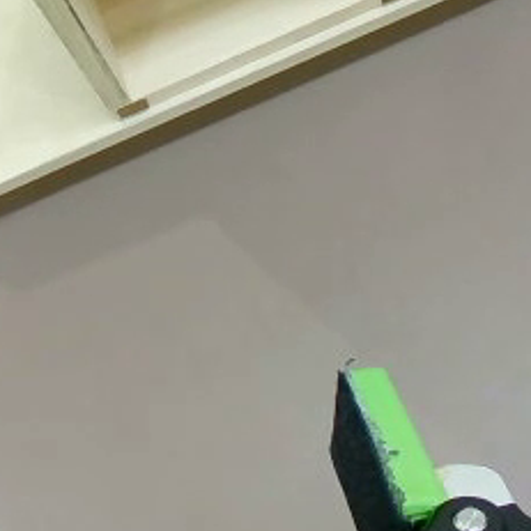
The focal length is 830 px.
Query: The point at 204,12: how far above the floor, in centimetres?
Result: 7 cm
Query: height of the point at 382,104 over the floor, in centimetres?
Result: 0 cm
